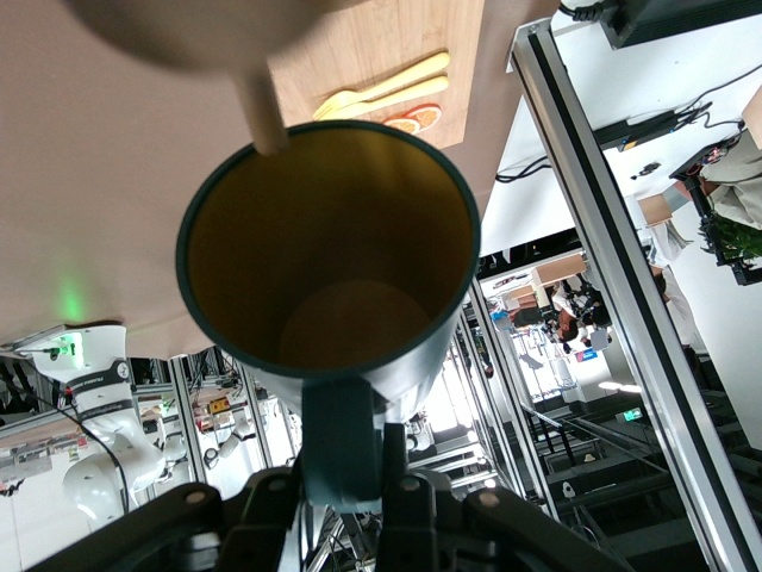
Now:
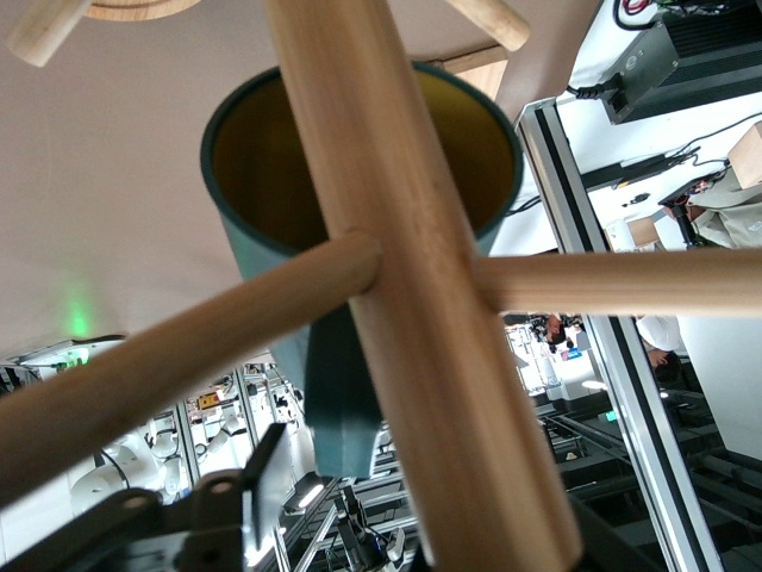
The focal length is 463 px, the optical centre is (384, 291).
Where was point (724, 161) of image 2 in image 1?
[738, 123]
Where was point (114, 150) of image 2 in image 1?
[68, 67]
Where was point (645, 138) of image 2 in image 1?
[653, 88]
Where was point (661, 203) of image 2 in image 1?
[672, 176]
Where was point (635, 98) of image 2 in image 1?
[637, 12]
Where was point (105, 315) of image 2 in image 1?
[97, 295]
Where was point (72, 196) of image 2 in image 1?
[31, 128]
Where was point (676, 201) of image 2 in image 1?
[688, 172]
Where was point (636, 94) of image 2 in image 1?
[638, 8]
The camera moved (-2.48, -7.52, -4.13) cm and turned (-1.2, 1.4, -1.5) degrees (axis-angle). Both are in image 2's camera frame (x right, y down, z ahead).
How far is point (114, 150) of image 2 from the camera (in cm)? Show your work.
Same point in image 1: (68, 67)
Lens distortion: small
With the camera's turn undone = (68, 67) rotated by (1.2, -1.4, 1.5) degrees = (54, 42)
Shift in y = 42 - 150 = -108 px
Pixels from centre = 42 - 291 = -249 px
Depth = (focal length * move down - pixels from centre * move ahead) / shift = (463 * (-7.52) - (-249) * (-4.13)) / (-108) = (-3481.76 - 1028.37) / (-108) = -4510.13 / (-108) = 41.8 cm
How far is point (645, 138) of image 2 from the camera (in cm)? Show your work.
Same point in image 1: (653, 88)
Lens distortion: small
With the camera's turn undone = (653, 88) rotated by (1.2, -1.4, 1.5) degrees = (646, 86)
Shift in y = 86 - 138 = -52 px
Pixels from centre = 86 - 291 = -205 px
Depth = (focal length * move down - pixels from centre * move ahead) / shift = (463 * (-7.52) - (-205) * (-4.13)) / (-52) = (-3481.76 - 846.65) / (-52) = -4328.41 / (-52) = 83.2 cm
